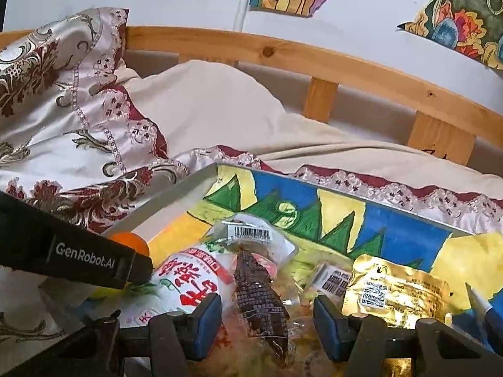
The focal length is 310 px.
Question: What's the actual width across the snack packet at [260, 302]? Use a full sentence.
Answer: The estimated width of the snack packet at [260, 302] is 2.0 centimeters.

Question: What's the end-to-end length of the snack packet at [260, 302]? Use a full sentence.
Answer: The estimate for the length of the snack packet at [260, 302] is 5.9 centimeters.

